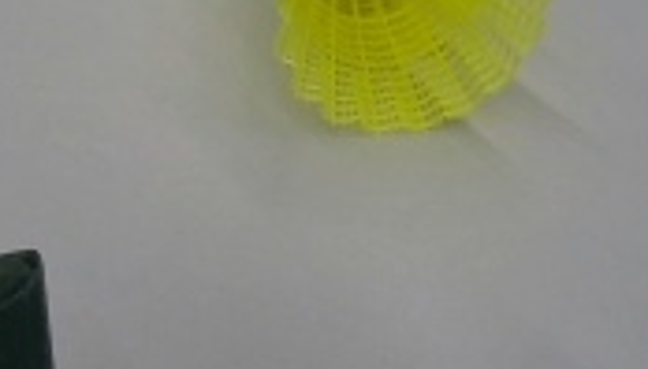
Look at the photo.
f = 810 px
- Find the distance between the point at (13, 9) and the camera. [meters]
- 0.211 meters
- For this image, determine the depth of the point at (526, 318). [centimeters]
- 16.5 centimeters
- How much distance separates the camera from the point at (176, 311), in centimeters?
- 15.3 centimeters
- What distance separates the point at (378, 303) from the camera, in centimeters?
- 16.2 centimeters
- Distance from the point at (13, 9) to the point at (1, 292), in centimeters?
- 14.8 centimeters
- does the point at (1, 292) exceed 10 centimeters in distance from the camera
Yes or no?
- no
